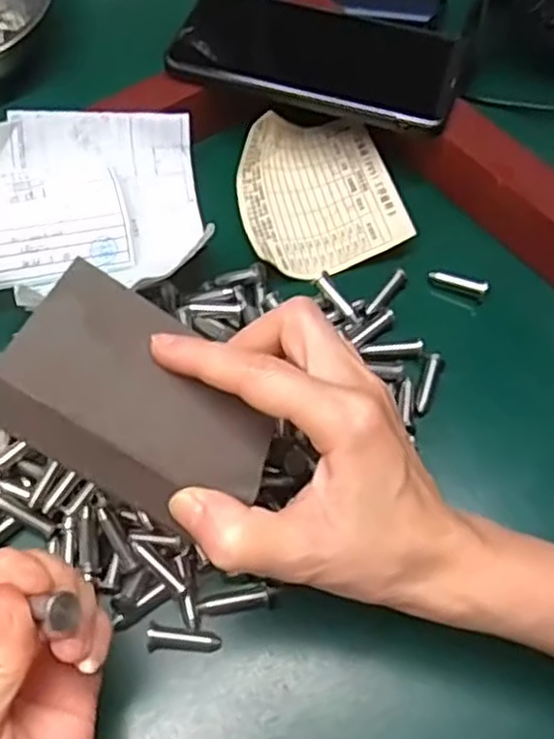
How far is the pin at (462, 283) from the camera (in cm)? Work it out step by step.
Endpoints: (427, 278), (489, 292)
Actual span ~ 3.3 cm
Span in the image = sqrt((489 - 427)**2 + (292 - 278)**2) = 64 px
Focal length ~ 740 px
Distance from the camera = focal length * actual span / span in the image = 740 * 3.3 / 64 = 38.2 cm
